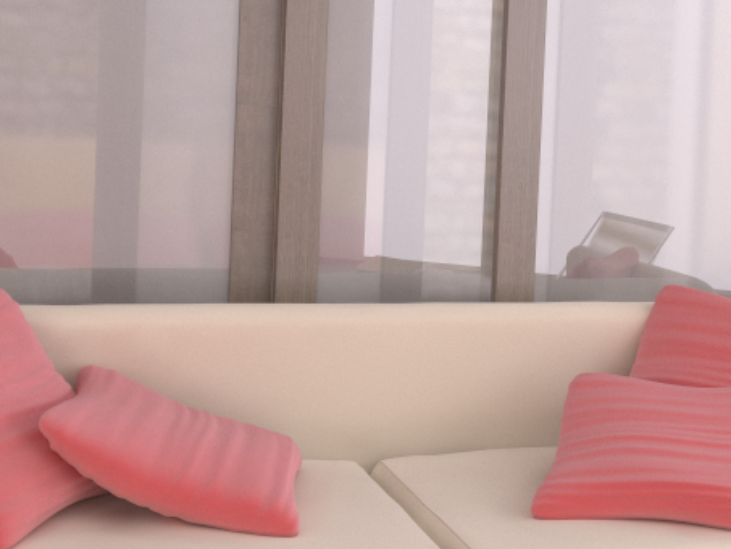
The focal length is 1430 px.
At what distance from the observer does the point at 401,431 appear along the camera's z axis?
3234 mm

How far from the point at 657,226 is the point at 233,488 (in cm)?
148

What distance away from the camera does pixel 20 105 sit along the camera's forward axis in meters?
3.28

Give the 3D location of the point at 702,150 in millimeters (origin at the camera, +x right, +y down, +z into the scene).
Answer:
(866, -315, 3616)

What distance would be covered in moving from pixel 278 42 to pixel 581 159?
81cm

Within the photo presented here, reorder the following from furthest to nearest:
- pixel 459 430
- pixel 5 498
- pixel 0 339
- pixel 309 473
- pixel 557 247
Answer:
pixel 557 247 → pixel 459 430 → pixel 309 473 → pixel 0 339 → pixel 5 498

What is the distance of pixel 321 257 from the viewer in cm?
346

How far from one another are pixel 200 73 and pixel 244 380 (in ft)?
2.45

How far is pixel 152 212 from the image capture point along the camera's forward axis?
3.39 meters

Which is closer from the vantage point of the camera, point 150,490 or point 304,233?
point 150,490

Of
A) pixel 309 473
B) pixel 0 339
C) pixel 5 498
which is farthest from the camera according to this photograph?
pixel 309 473

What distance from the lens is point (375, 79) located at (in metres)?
3.43

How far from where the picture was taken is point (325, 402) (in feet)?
10.4

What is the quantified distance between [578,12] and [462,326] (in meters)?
0.86

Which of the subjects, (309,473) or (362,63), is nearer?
(309,473)

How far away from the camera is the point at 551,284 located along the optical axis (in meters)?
3.56

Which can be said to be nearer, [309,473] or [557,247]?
[309,473]

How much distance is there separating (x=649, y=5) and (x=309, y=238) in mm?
1037

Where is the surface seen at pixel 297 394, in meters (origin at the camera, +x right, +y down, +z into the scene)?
(-0.14, 0.26, 3.17)

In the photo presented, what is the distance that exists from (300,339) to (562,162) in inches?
33.1

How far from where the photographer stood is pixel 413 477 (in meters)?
3.04

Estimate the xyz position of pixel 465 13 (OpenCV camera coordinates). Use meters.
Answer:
(0.24, -0.64, 3.46)

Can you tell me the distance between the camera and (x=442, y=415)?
3257mm
